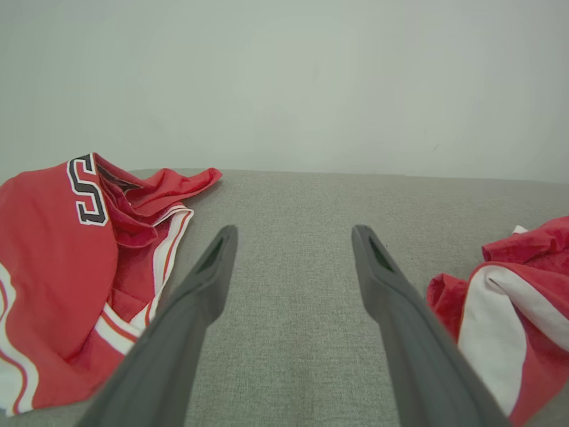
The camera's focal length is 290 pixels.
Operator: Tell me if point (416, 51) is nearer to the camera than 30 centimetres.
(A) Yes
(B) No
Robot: B
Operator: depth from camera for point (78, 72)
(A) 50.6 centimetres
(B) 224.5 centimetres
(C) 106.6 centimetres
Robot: A
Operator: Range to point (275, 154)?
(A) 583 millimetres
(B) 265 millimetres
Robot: A
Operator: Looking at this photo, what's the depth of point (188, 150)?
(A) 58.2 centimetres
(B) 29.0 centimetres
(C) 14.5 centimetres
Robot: A
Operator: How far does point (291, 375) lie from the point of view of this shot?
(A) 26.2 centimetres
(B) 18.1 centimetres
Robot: B
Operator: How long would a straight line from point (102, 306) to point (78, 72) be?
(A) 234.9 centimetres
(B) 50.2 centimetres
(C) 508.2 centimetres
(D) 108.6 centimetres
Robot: B
